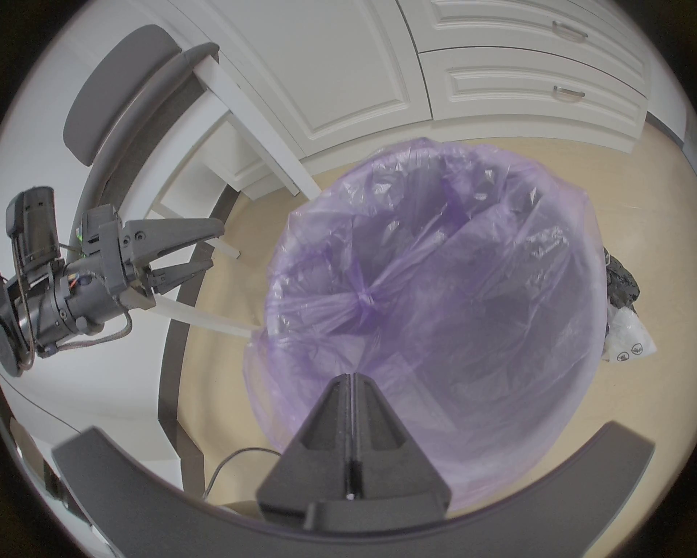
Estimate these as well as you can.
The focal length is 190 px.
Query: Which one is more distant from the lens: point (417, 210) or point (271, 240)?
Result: point (271, 240)
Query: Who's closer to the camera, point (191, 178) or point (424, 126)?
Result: point (424, 126)
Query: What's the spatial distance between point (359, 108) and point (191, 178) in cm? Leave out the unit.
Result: 84.4
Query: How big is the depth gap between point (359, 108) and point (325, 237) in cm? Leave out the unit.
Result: 25.0
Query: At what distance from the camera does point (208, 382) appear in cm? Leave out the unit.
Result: 49.9
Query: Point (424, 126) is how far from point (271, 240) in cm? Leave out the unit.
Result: 58.7
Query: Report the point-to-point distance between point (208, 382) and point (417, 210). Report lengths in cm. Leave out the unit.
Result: 75.6
